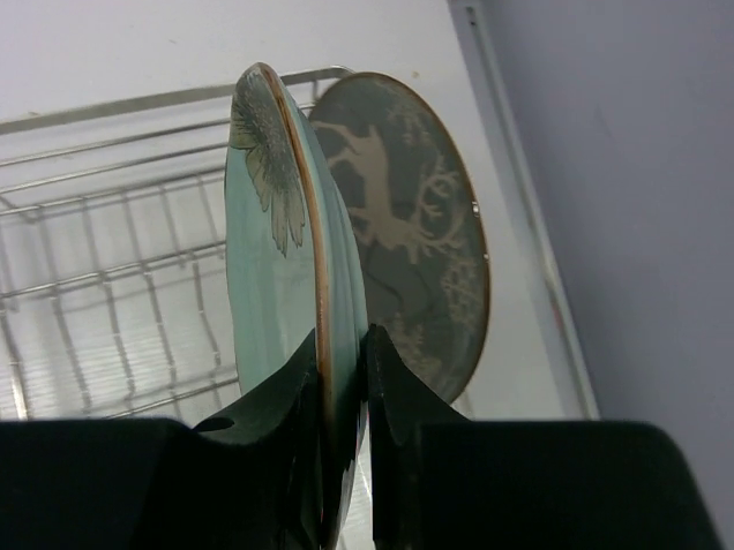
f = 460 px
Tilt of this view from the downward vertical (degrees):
15
